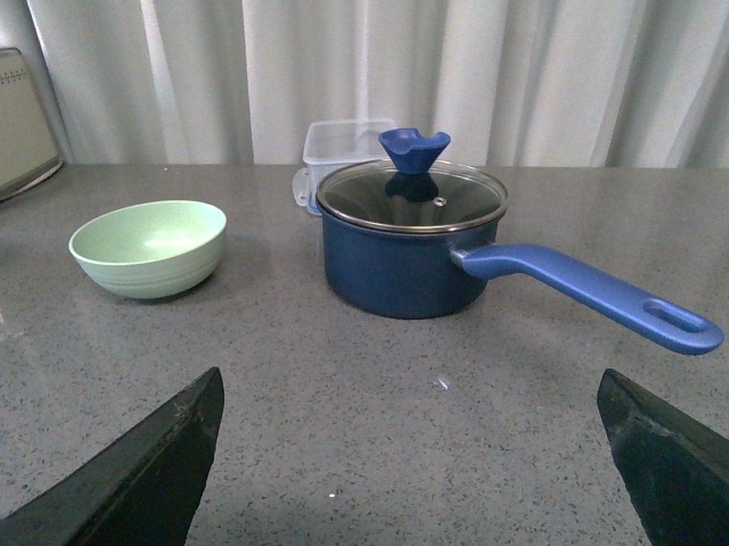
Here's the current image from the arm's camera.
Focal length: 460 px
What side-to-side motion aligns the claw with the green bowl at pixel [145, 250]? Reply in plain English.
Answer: The TCP must translate sideways to align with the green bowl, by 23.7 centimeters to the left.
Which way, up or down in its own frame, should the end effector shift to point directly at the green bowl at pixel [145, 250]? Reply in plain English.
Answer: In the tool frame, the vertical direction toward the green bowl at pixel [145, 250] is down.
